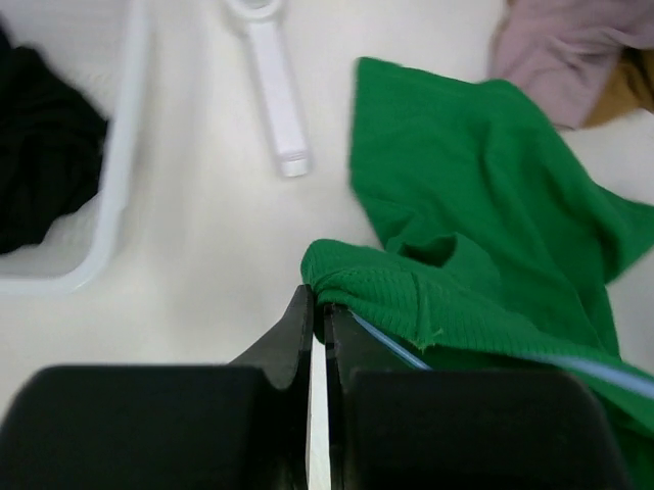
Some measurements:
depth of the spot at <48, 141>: 0.321 metres
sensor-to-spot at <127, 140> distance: 0.271 metres
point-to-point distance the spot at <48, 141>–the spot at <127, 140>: 0.104 metres
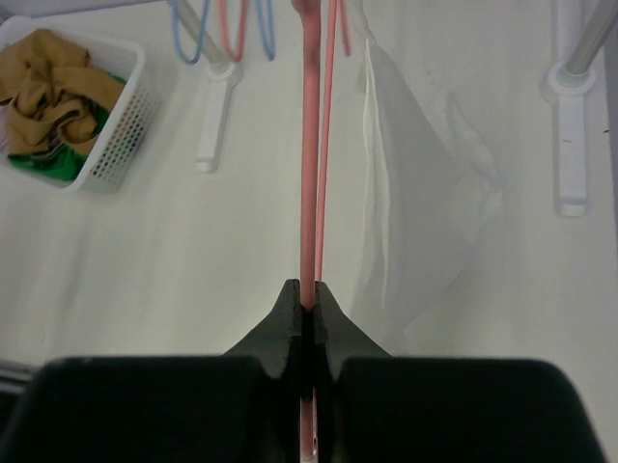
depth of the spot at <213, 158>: 0.598 metres
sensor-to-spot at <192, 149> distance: 0.631 metres
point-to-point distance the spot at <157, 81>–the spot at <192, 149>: 0.171 metres
